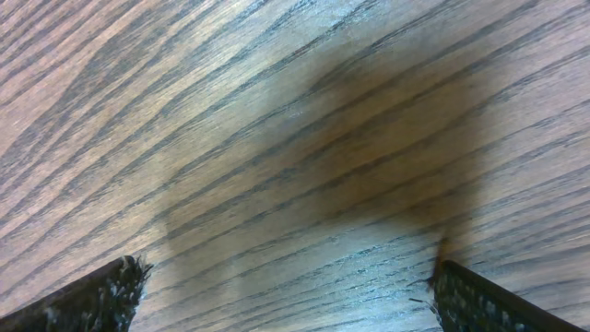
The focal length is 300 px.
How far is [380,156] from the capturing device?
0.302 ft

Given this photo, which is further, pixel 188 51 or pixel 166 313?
pixel 166 313

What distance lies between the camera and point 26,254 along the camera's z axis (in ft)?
0.43

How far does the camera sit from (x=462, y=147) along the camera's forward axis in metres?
0.09

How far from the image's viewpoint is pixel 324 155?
95 millimetres

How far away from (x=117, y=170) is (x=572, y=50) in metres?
0.14

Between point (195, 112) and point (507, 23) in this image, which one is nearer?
point (507, 23)

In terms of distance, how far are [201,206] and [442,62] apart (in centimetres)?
9.0

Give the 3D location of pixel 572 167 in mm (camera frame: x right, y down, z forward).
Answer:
(78, 1, 83)

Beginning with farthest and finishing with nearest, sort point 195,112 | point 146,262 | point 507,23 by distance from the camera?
point 146,262, point 195,112, point 507,23

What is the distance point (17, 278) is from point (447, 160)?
0.616 ft

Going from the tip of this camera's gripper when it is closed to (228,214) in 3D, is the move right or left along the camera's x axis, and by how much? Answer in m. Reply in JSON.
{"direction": "left", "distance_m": 0.023}

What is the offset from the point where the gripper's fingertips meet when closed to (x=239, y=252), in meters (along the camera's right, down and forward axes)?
(-0.019, -0.002, 0.016)

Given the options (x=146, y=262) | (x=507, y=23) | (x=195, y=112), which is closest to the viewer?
(x=507, y=23)

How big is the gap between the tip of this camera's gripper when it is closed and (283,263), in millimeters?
14

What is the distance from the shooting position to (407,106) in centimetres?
8.7

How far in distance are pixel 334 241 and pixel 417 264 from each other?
0.093 ft

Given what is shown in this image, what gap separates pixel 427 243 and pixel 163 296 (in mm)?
106

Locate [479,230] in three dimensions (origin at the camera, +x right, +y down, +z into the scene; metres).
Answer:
(0.058, 0.020, 0.092)

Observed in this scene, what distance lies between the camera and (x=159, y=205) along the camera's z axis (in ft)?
0.37

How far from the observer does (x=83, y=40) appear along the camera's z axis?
0.327 feet

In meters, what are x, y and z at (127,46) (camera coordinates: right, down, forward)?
(-0.054, -0.039, 0.097)

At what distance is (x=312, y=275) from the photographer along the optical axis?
0.354 feet

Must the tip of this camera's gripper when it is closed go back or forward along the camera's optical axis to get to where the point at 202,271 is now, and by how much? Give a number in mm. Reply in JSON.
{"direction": "forward", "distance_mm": 22}

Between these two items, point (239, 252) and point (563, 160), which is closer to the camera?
point (563, 160)

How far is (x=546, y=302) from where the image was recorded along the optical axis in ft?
0.31

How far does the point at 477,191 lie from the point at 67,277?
0.17 metres
